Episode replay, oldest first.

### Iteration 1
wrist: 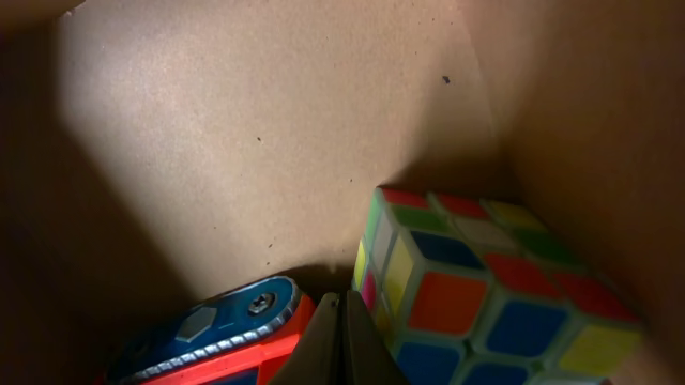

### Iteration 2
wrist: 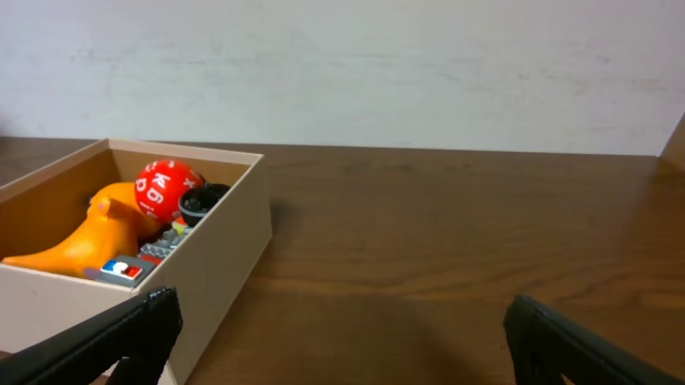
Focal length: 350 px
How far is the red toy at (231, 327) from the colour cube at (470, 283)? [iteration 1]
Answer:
Best guess: 8.0 centimetres.
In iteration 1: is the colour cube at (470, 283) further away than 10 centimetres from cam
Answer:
no
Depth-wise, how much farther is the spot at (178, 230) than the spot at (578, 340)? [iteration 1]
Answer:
5.1 centimetres farther.
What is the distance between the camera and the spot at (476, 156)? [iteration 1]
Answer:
12.3 centimetres.
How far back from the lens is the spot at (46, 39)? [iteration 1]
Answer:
10.5 centimetres, roughly.
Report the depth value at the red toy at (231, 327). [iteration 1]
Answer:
About 11.6 centimetres.
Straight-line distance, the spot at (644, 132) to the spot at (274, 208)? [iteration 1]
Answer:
~10.5 centimetres
